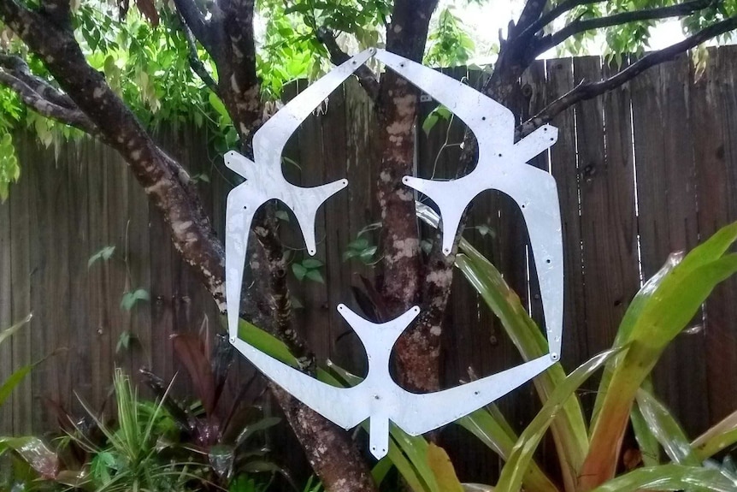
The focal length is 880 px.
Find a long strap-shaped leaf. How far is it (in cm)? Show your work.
Position in the image: (666, 429)
Edge pixels: (638, 390), (692, 465)
Apparent size = √((692 - 638)² + (465 - 390)²) = 92 px
Actual size ≈ 22.6 cm
Distance = focal length · actual size / apparent size = 880 · 22.6 / 92 = 216.2 cm
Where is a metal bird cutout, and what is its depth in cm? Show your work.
Position in the image: (451, 206)
Edge pixels: (373, 453), (445, 76)
Apparent size = √((445 - 373)² + (453 - 76)²) = 384 px
Actual size ≈ 85.8 cm
Distance = focal length · actual size / apparent size = 880 · 85.8 / 384 = 196.6 cm
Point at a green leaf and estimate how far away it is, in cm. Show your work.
Position in the image: (526, 346)
Edge pixels: (418, 202), (585, 456)
Apparent size = √((585 - 418)² + (456 - 202)²) = 304 px
Actual size ≈ 77.5 cm
Distance = focal length · actual size / apparent size = 880 · 77.5 / 304 = 224.3 cm
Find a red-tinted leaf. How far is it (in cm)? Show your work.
Position in the image: (197, 368)
Edge pixels: (183, 334), (214, 411)
Apparent size = √((214 - 183)² + (411 - 334)²) = 83 px
Actual size ≈ 24.5 cm
Distance = focal length · actual size / apparent size = 880 · 24.5 / 83 = 259.8 cm
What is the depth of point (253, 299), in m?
2.334
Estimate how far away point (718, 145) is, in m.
2.668
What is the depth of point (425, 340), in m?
2.177
